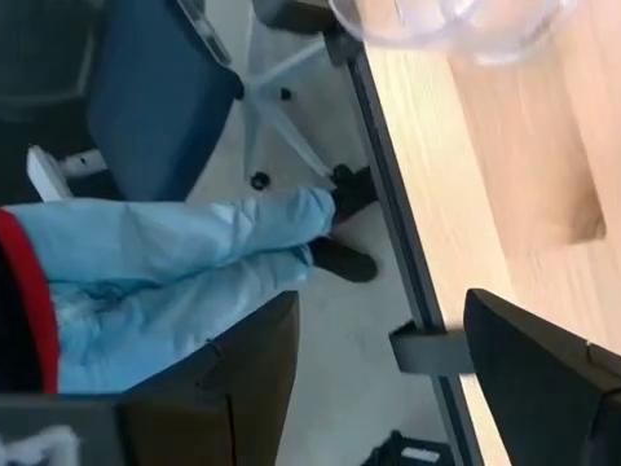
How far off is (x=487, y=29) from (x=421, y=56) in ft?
0.12

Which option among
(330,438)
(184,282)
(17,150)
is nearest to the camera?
(184,282)

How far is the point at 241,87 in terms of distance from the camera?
2.975 feet

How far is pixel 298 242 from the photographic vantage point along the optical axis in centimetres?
114.8

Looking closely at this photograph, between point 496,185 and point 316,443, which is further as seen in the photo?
point 316,443

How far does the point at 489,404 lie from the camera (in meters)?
0.09

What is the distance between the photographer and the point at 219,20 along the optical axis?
4.603 ft

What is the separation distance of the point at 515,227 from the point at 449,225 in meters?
0.04

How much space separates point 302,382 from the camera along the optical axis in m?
1.70

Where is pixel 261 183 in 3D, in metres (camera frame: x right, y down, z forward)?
(-0.171, -0.178, 1.520)

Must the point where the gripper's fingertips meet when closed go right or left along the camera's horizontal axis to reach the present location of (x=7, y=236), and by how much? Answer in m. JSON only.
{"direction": "left", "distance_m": 0.463}

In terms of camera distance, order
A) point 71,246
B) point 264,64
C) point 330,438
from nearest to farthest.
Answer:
1. point 71,246
2. point 264,64
3. point 330,438

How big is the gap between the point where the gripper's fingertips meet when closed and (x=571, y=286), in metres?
0.13

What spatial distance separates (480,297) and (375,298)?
1.28m

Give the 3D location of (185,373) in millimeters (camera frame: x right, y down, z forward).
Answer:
(-19, 21, 65)

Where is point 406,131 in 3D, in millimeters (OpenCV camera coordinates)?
(53, -56, 227)

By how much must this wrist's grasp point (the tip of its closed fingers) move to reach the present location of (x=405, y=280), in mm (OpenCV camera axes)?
(39, 9, 141)

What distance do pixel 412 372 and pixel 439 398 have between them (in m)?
0.02

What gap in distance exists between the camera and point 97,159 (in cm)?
117.6

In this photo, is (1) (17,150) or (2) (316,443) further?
(2) (316,443)

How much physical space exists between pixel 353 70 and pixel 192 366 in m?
0.22

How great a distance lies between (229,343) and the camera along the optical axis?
0.07 m

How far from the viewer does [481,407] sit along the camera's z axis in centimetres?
23.0

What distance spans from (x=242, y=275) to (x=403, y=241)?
768 millimetres

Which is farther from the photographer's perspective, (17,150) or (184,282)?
(17,150)

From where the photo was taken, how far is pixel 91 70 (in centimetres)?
115.6

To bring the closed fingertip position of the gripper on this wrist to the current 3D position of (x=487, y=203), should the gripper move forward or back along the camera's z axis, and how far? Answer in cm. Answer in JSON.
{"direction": "forward", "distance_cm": 9.6}
